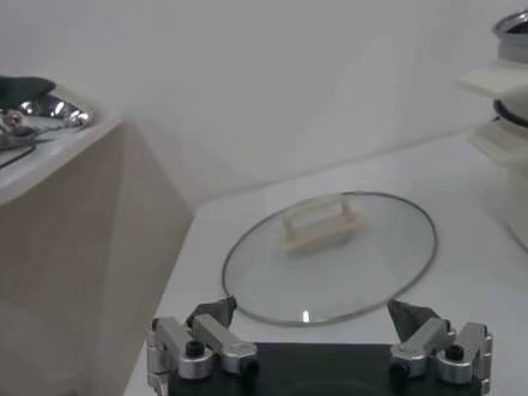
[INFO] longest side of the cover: 27.3 centimeters
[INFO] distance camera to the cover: 49.6 centimeters
